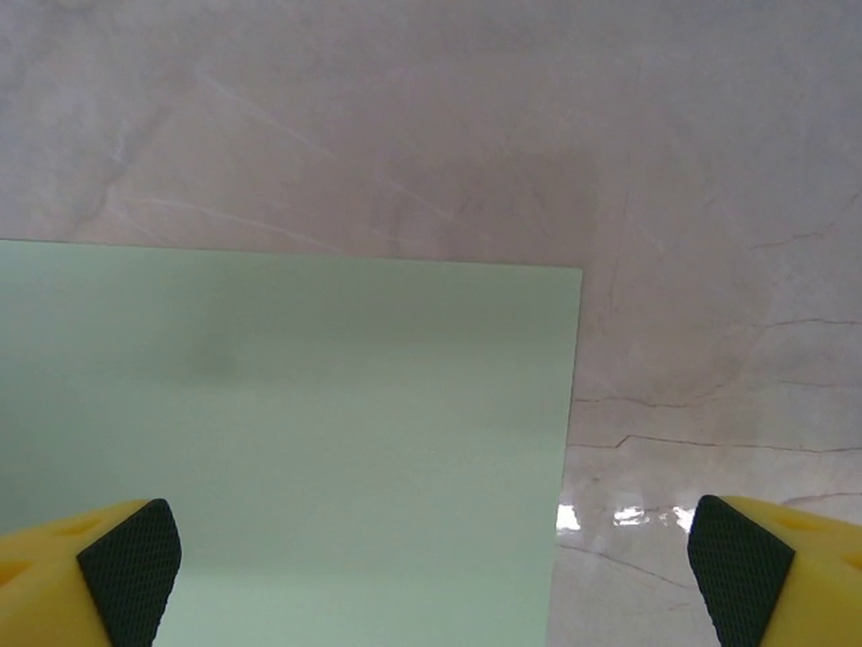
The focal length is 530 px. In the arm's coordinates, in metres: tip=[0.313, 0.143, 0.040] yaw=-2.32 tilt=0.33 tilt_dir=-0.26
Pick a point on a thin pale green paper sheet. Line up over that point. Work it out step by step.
Thin pale green paper sheet: pixel (345, 423)
Where the gripper would land: (452, 456)
Gap right in the picture ≈ -0.026 m
Gap up in the picture ≈ 0.007 m
Picture right, in the arm's axes = (cos(yaw), sin(yaw)) = (cos(-2.32), sin(-2.32)) = (-0.681, -0.732)
Picture up, in the arm's axes = (-sin(yaw), cos(yaw)) = (0.732, -0.681)
Move = gap right · picture right + gap up · picture up = -0.026 · (-0.681, -0.732) + 0.007 · (0.732, -0.681) = (0.023, 0.014) m
Goal = tip + move = (0.313, 0.143) + (0.023, 0.014) = (0.336, 0.157) m
Distance to move = √(0.023² + 0.014²) = 0.027 m
Already lined up (within 0.02 m)? 0.027 ≥ 0.02, so no
